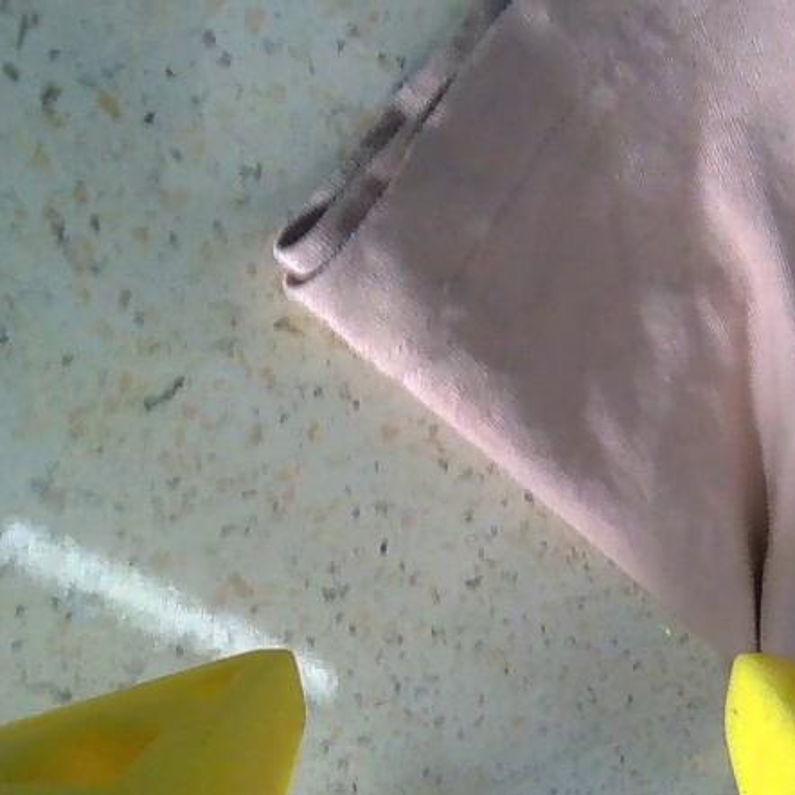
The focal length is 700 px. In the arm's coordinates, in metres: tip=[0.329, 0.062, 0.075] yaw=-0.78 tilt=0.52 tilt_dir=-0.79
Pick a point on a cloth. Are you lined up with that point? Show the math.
Cloth: pixel (641, 234)
Where the gripper would land: (357, 470)
Error right in the picture ~ 0.067 m
Error up in the picture ~ 0.041 m
Picture right, in the arm's axes = (cos(yaw), sin(yaw)) = (cos(-0.78), sin(-0.78)) = (0.711, -0.703)
Picture up, in the arm's axes = (-sin(yaw), cos(yaw)) = (0.703, 0.711)
Move = error right * picture right + error up * picture up = 0.067 * (0.711, -0.703) + 0.041 * (0.703, 0.711) = (0.076, -0.018) m
New position = tip + move = (0.329, 0.062) + (0.076, -0.018) = (0.405, 0.044) m
Length of the move = sqrt(0.076**2 + (-0.018)**2) = 0.078 m
Lined up (within 0.02 m)? 0.078 >= 0.02, so no
